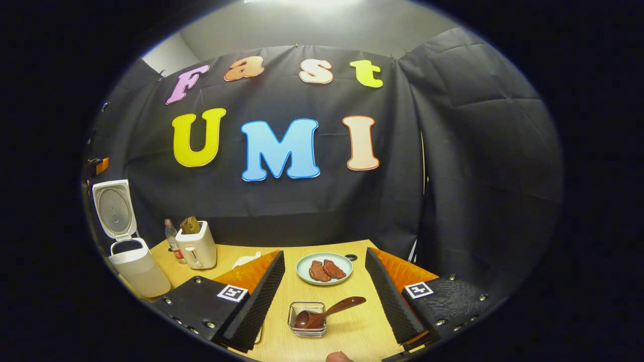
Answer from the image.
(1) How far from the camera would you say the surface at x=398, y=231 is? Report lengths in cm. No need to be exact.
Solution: 80 cm
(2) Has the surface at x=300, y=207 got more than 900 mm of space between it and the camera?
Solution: nope
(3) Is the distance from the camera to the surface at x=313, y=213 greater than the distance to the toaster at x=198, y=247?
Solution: yep
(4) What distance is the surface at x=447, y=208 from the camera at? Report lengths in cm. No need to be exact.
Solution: 57 cm
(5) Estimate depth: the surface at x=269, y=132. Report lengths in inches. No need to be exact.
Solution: 27 in
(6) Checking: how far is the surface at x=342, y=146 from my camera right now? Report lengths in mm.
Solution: 749 mm
